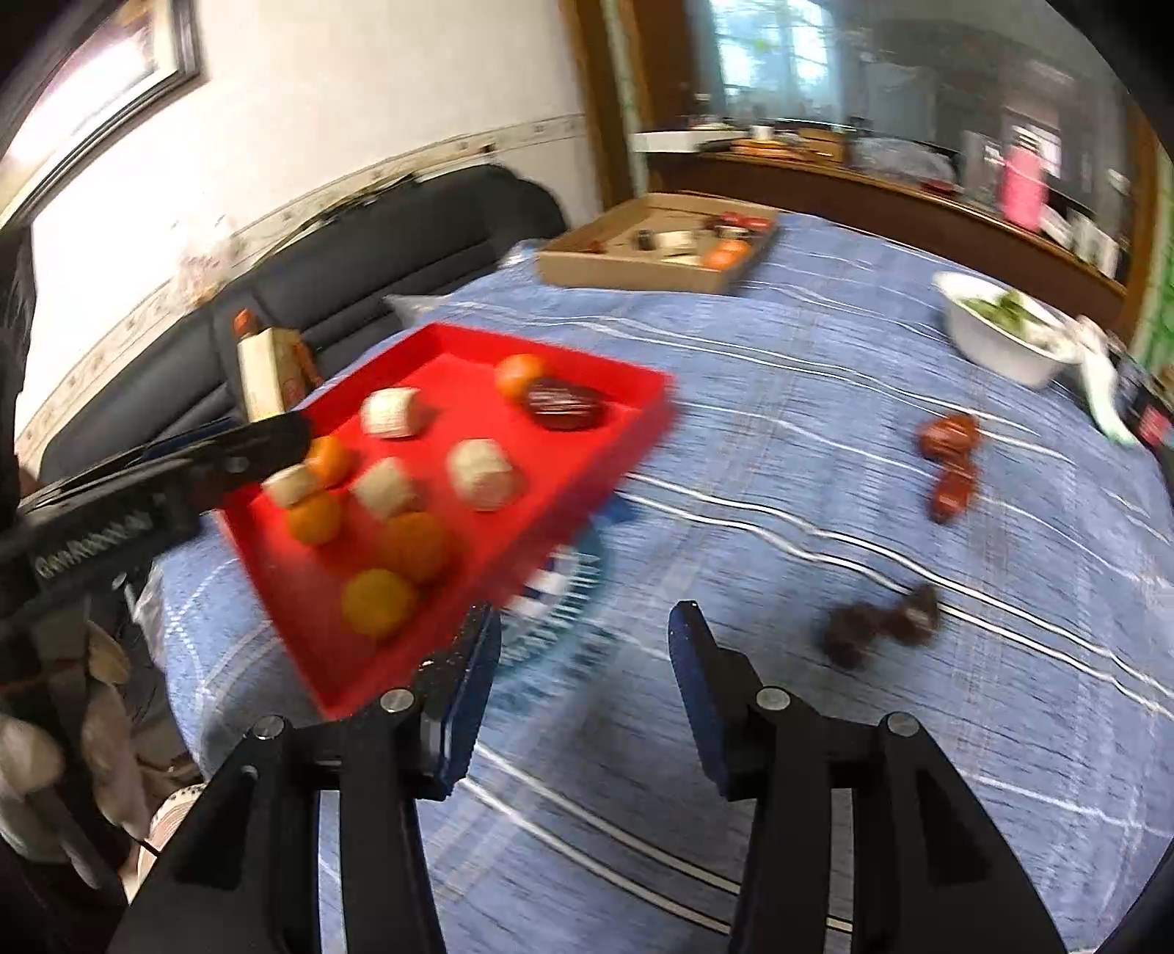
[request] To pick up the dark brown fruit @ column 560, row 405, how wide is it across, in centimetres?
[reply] 2.8 cm.
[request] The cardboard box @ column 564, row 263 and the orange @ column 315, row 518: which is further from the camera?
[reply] The cardboard box.
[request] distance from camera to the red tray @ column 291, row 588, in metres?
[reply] 0.212 m.
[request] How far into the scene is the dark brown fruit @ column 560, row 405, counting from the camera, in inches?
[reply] 10.0 in.
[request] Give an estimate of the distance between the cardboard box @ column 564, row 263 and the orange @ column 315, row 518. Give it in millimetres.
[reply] 330 mm.
